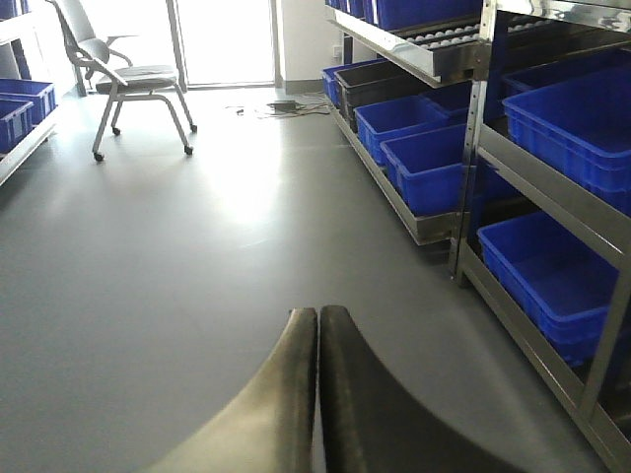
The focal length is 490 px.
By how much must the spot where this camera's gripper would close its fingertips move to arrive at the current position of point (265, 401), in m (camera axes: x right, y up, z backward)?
(-0.008, 0.002, 0.044)

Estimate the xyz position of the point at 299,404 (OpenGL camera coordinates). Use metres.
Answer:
(-0.003, -0.028, -0.076)

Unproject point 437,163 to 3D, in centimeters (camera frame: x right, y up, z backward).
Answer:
(49.5, 24.2, -201.1)

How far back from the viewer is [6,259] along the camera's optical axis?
1.973 meters

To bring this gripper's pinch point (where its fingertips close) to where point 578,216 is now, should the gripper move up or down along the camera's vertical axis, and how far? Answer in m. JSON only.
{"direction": "up", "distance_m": 0.042}

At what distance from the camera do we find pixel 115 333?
1.553 m

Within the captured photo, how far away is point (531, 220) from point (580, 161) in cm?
45.6

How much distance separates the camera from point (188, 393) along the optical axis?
1.320 m

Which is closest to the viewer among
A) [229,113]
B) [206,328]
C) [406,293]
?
[206,328]

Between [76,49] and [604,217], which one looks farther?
[76,49]

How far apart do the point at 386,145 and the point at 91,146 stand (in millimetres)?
2111

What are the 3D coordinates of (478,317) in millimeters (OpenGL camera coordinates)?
(513, -304, -1558)

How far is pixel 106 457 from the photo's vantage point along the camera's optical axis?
3.788 feet

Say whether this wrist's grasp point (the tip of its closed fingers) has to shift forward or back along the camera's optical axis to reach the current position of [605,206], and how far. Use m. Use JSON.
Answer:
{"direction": "forward", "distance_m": 0.827}

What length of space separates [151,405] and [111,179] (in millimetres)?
1684

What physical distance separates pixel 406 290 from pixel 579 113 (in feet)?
2.533

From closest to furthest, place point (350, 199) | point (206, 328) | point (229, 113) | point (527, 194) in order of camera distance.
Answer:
point (527, 194), point (206, 328), point (350, 199), point (229, 113)

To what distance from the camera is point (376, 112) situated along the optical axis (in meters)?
2.414

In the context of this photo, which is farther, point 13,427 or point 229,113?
point 229,113

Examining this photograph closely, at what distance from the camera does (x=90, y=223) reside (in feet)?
7.295

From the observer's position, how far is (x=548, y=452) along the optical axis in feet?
3.708

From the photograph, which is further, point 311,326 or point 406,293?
point 406,293

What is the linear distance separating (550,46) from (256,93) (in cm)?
306.7

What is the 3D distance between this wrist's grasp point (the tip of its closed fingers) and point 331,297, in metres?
1.576

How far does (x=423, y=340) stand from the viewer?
4.844 ft

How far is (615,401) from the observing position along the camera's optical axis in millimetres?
1016

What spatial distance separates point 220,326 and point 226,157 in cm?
153.2
